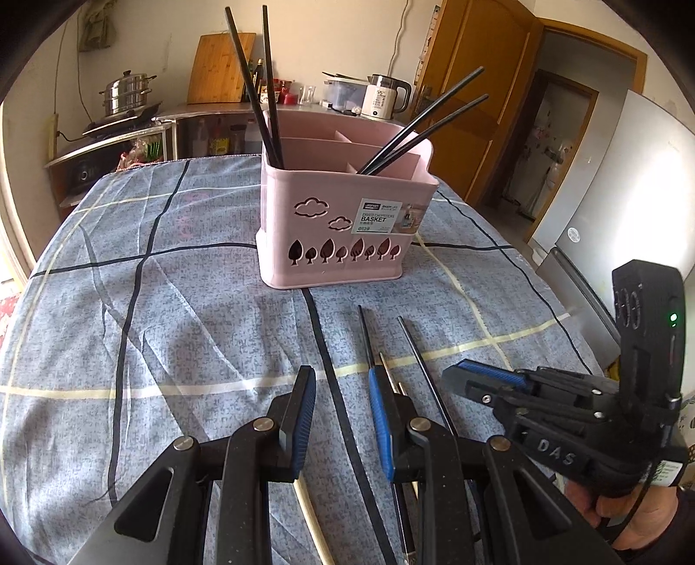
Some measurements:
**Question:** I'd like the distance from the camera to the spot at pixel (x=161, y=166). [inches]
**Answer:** Seen from the camera, the spot at pixel (x=161, y=166) lies at a depth of 14.4 inches.

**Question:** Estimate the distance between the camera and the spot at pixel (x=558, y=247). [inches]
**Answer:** The camera sees the spot at pixel (x=558, y=247) at a depth of 29.5 inches.

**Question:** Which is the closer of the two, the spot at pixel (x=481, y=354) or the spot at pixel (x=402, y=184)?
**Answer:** Between the spot at pixel (x=481, y=354) and the spot at pixel (x=402, y=184), the one closer to the camera is the spot at pixel (x=402, y=184).

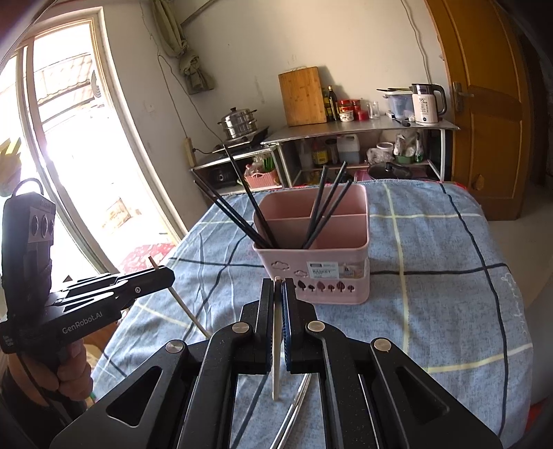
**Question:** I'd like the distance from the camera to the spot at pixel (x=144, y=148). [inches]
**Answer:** Seen from the camera, the spot at pixel (x=144, y=148) lies at a depth of 45.6 inches.

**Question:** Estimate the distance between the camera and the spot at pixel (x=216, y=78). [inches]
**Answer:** The camera sees the spot at pixel (x=216, y=78) at a depth of 55.9 inches.

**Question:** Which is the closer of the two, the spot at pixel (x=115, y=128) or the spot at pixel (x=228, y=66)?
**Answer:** Between the spot at pixel (x=115, y=128) and the spot at pixel (x=228, y=66), the one closer to the camera is the spot at pixel (x=115, y=128).

